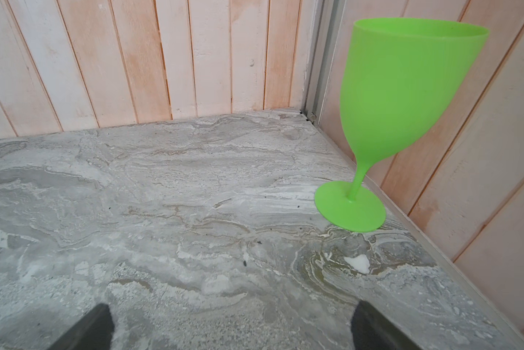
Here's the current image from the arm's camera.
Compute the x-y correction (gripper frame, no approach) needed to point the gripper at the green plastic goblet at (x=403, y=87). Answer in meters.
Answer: It's 0.135 meters to the right and 0.061 meters up in the gripper's frame.
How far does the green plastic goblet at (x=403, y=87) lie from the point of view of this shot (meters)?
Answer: Maybe 0.185 meters.
